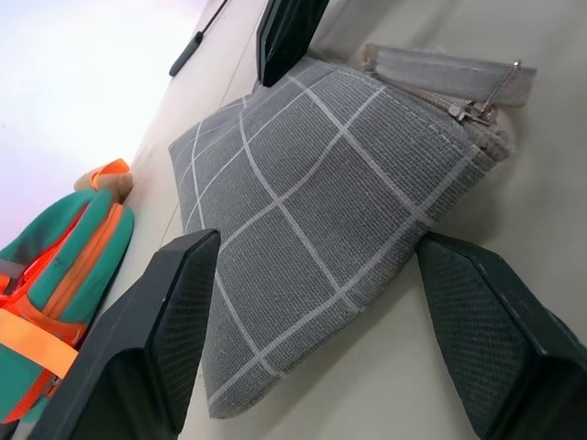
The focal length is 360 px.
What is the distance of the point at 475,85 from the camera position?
3.72 inches

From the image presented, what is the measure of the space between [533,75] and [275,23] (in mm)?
114

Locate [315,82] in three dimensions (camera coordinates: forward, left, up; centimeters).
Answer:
(13.9, -0.9, 5.3)

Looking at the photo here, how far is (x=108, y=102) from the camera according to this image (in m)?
0.670

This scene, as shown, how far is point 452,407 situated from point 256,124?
12.2 cm

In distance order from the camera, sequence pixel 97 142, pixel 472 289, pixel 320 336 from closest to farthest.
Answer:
1. pixel 472 289
2. pixel 320 336
3. pixel 97 142

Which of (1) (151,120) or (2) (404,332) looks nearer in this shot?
(2) (404,332)

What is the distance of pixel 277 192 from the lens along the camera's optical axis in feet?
0.419

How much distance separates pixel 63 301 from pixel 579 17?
14.77 inches

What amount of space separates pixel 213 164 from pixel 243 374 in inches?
3.76

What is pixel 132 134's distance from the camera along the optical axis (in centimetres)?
68.9

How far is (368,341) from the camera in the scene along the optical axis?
10.3cm

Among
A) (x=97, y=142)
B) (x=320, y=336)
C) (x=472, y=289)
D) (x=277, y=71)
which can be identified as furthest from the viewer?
(x=97, y=142)

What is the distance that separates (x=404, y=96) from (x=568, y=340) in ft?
0.237

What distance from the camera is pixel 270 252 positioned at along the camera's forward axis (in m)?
0.120

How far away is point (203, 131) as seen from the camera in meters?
0.204

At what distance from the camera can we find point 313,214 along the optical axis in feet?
0.374

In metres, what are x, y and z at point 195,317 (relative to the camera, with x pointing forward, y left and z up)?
(0.079, 0.021, -0.021)

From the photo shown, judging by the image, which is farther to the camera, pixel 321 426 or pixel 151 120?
pixel 151 120

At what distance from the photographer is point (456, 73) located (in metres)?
0.097

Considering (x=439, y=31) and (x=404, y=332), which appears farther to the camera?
(x=439, y=31)

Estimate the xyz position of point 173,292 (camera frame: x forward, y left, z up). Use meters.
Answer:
(0.067, 0.022, -0.013)

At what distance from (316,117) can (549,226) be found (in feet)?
0.248
